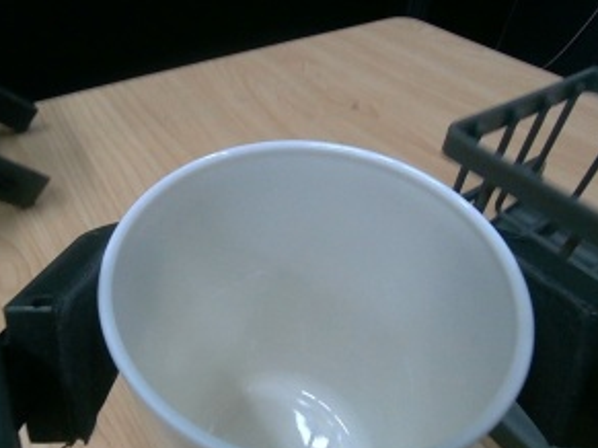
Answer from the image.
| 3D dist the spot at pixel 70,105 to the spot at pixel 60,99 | 16 millimeters |
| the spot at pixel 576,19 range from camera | 1222 millimeters |
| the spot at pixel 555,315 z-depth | 75 millimeters |
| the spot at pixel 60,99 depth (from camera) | 354 millimeters |
